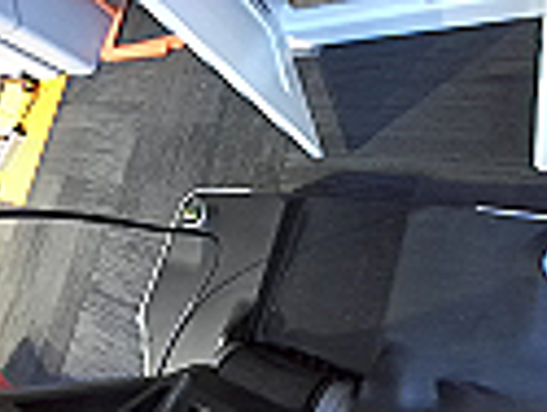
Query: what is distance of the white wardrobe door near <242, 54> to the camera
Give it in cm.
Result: 65 centimeters, roughly.
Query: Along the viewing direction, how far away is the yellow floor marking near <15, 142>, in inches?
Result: The depth is 67 inches.
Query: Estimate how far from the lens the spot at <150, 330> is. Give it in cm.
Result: It's about 66 centimeters away.
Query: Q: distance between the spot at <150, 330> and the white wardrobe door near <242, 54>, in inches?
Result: Straight line: 20 inches.
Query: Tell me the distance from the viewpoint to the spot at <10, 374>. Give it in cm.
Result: 130 centimeters.
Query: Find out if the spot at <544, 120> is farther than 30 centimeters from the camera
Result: Yes.
